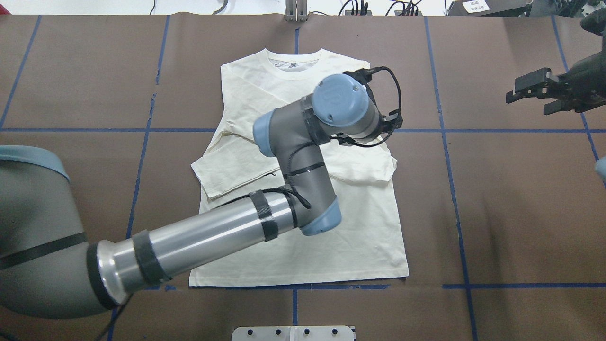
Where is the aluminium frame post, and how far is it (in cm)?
(296, 11), 99.1 cm
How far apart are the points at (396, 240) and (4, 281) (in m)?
0.700
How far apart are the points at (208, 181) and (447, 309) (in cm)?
63.5
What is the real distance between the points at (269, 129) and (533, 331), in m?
0.733
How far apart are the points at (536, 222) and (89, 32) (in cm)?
136.0
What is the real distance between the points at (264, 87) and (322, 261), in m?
0.502
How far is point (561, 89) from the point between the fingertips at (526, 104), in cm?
9.4
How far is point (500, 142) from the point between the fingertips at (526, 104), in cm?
26.0
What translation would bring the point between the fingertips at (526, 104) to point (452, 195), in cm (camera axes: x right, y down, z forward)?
-6.5, 19.5, 18.2
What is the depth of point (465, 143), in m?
0.891
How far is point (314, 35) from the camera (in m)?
1.019
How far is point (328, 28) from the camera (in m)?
1.026
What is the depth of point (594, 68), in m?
0.498
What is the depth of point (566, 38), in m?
1.026
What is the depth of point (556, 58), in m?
0.992
